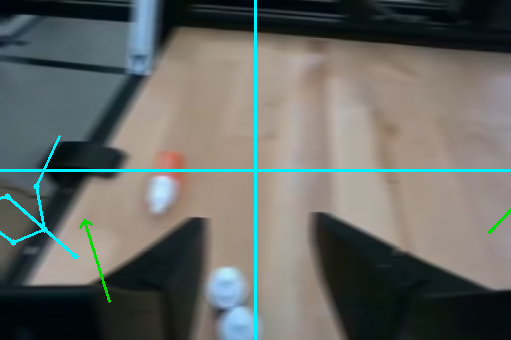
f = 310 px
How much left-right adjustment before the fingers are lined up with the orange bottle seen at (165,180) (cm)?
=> Left by 5.6 cm
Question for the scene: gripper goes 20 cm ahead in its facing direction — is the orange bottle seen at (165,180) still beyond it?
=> No
